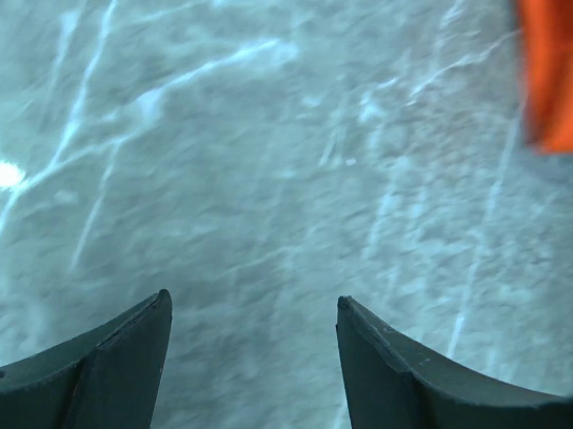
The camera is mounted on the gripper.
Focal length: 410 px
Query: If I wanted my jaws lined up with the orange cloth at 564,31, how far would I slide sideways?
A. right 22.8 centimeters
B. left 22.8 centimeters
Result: A.
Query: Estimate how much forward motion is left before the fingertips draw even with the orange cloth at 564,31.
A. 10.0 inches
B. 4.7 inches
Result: A.
